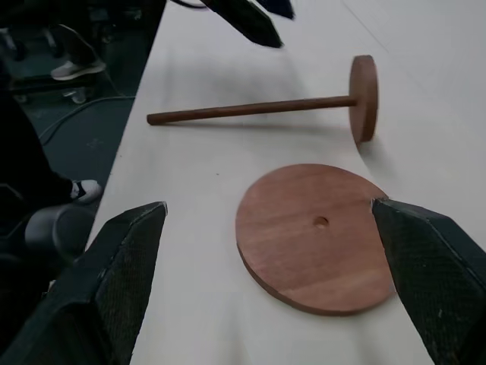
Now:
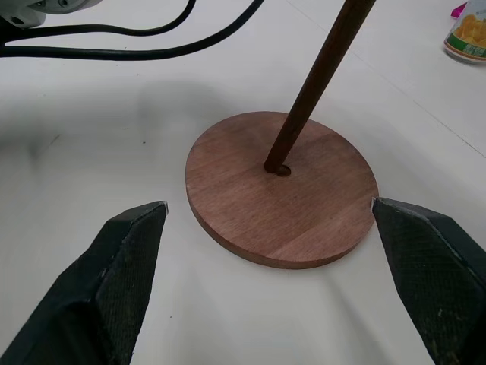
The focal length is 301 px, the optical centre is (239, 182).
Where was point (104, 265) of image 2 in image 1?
on the gripper
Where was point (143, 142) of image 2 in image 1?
[216, 175]
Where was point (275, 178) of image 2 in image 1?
[312, 227]
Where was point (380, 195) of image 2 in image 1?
hidden
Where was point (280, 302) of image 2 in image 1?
[282, 334]
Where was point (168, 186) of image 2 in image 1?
[224, 215]
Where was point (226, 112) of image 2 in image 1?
[291, 159]
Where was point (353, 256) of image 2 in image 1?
[365, 316]
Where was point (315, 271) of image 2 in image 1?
[322, 319]
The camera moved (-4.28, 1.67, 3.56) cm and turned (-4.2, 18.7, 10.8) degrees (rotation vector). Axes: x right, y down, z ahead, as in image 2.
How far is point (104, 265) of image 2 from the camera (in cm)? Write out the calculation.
Same point in image 1: it moves with the camera, so can't triangulate
Depth by eye ≈ 6.2 cm
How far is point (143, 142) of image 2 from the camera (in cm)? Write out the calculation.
Same point in image 1: (216, 175)
Lens distortion: small
Corrected for the turn = (216, 175) rotated by (4.2, -18.7, -10.8) degrees = (108, 166)
Shift in x = 108 - 143 = -35 px
Pixels from centre = 108 - 239 = -131 px
Depth = (focal length · move right - pixels from centre · move ahead) / shift = (301 · (-4.28) - (-131) · 3.56) / (-35) = (-1288.28 - (-466.36)) / (-35) = -821.92 / (-35) = 23.5 cm
